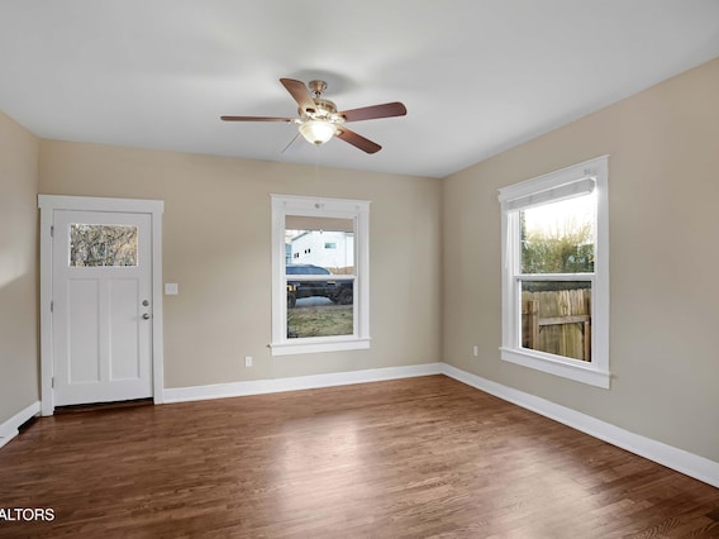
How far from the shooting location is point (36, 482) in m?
2.40

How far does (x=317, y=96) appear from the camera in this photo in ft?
8.87

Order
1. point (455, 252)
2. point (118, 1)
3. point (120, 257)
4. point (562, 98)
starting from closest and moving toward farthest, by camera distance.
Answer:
point (118, 1)
point (562, 98)
point (120, 257)
point (455, 252)

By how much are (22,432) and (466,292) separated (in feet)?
15.1

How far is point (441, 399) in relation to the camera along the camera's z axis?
162 inches

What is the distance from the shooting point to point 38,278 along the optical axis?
11.7 feet

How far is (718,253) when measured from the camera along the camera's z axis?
246 centimetres

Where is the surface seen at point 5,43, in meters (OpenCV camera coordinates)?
(-2.01, -1.28, 2.12)

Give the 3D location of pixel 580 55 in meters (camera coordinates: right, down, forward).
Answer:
(1.32, -1.29, 2.36)

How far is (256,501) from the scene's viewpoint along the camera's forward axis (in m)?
2.23

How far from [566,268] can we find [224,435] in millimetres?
3317

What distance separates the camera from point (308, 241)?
4.66 metres

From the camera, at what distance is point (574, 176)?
3348 mm

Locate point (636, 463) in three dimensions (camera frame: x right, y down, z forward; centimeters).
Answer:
(192, 135, 274)

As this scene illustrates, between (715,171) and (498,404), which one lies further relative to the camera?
(498,404)

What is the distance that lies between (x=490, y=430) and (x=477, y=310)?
159 cm

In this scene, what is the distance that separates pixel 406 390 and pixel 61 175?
421 cm

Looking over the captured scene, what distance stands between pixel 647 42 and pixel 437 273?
10.9 ft

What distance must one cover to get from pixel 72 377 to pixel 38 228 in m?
1.48

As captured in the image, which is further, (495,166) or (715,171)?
(495,166)

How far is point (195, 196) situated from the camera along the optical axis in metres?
4.08

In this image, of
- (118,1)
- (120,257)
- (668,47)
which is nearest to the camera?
(118,1)
